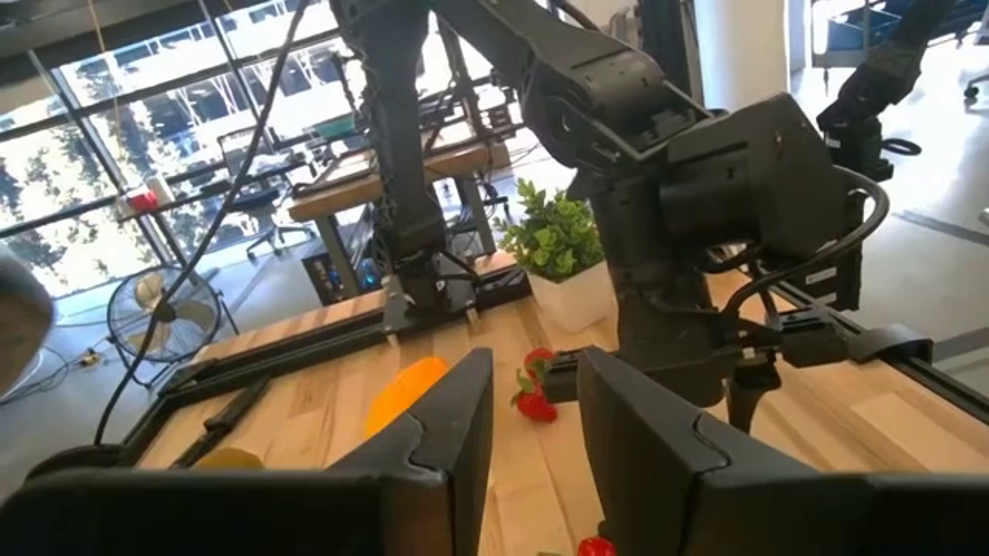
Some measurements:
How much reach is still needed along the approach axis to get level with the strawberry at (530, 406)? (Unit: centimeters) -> 27 centimeters
